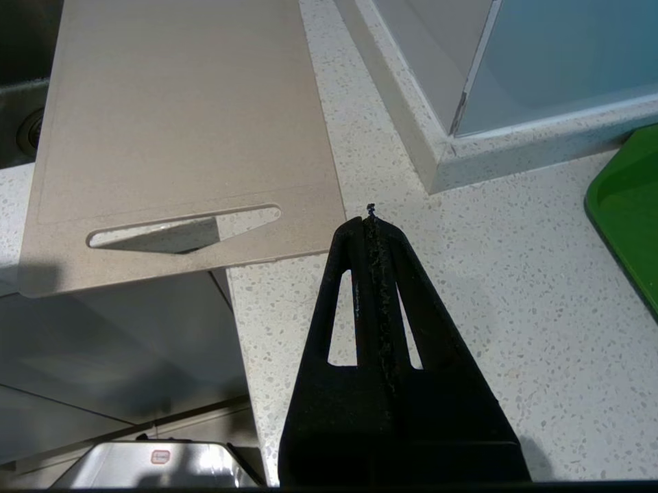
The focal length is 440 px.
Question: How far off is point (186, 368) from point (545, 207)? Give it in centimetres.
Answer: 51.4

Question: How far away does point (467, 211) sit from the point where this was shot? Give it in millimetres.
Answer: 354

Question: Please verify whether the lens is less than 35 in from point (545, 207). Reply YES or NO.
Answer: YES

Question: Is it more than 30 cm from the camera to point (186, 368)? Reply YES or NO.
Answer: YES

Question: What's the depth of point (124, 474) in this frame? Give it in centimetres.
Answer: 84.3

